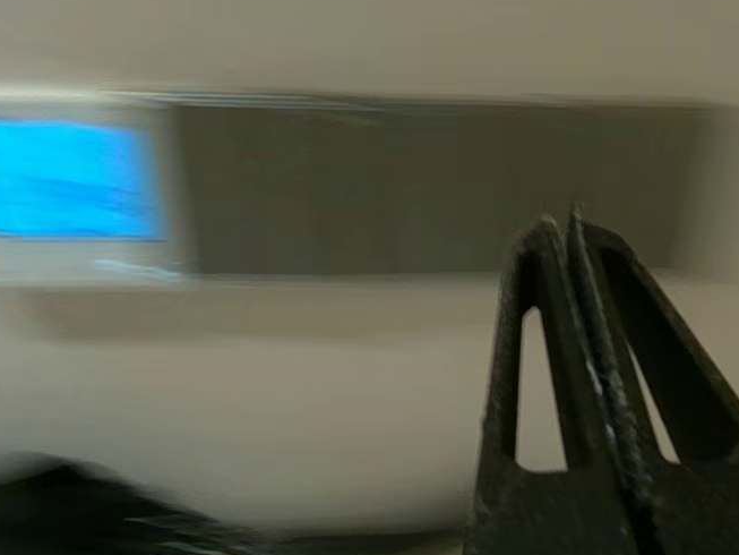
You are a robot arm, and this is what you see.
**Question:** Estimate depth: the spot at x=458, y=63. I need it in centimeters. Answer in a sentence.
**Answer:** The spot at x=458, y=63 is at a depth of 30.7 cm.

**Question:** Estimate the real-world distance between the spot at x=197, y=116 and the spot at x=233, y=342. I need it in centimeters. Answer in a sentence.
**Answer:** The 3D distance between the spot at x=197, y=116 and the spot at x=233, y=342 comes to 12.2 cm.

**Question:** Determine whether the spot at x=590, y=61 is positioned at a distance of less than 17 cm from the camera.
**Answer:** No.

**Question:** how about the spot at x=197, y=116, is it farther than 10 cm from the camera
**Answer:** Yes.

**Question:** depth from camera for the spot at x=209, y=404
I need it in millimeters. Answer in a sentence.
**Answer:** From the viewpoint of this photo, the spot at x=209, y=404 is 399 mm away.

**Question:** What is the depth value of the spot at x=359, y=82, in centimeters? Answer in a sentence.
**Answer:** In this image, the depth of the spot at x=359, y=82 is roughly 31.2 cm.

